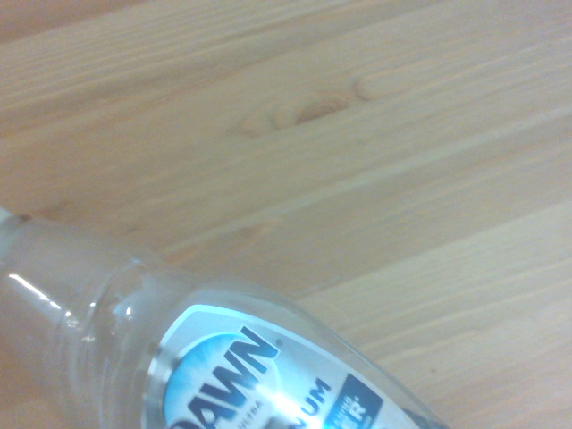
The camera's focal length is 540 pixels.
How much distance separates the camera from point 427,373? (Unit: cm) Answer: About 27.7 centimeters.
Give me the direct distance from point 427,373 to point 273,175. (Unit: cm) Answer: About 13.3 centimeters.
How far back from the lens is point 130,154? (Unit: cm) Answer: About 30.5 centimeters.
Guess how far point 273,175 is from the lens. (Unit: cm) Answer: About 30.5 centimeters.
Point 74,177 is how far from the camera? (Unit: cm) Answer: About 30.0 centimeters.
